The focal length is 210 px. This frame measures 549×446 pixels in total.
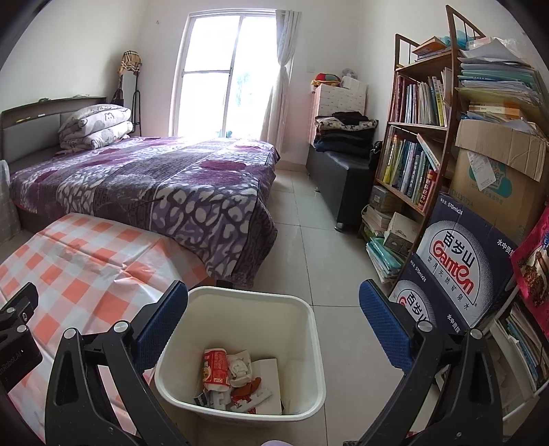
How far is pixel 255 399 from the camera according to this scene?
0.335 metres

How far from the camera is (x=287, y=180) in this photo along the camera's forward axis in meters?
2.122

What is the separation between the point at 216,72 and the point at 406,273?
2804mm

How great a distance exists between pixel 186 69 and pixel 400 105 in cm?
259.2

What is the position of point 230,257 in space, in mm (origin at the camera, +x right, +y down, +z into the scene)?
(-113, 85, 523)

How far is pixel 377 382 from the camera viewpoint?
427mm

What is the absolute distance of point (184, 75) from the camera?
2.063 meters

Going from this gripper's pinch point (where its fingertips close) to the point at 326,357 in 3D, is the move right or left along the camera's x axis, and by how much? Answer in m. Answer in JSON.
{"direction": "right", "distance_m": 0.150}

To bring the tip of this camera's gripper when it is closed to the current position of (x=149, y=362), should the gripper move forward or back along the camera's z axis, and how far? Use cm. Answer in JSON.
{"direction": "back", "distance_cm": 6.9}

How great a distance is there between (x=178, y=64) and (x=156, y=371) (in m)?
3.054

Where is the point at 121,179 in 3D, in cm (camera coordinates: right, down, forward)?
(-50.5, -14.6, 55.7)

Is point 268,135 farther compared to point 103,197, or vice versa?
point 268,135

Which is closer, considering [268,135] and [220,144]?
[220,144]

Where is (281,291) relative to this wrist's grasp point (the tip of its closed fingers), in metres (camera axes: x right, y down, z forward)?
(0.024, 0.210, 0.617)

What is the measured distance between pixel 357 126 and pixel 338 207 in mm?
886

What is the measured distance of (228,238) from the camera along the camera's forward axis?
1.674 feet

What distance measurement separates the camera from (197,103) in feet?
7.493

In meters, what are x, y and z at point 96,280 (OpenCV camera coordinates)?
(-0.353, 0.112, 0.297)

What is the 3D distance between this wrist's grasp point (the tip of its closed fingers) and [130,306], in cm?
30.7

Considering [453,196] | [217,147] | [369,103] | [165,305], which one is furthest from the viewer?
[369,103]

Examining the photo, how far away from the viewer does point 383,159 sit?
3.144ft

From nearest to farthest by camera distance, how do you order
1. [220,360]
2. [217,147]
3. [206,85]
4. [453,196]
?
[220,360]
[453,196]
[217,147]
[206,85]

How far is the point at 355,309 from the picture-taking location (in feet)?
2.274

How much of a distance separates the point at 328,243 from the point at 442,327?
75.3cm

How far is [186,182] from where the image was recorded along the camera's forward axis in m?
0.589

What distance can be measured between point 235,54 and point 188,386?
9.676ft

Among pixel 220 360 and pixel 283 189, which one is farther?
pixel 283 189
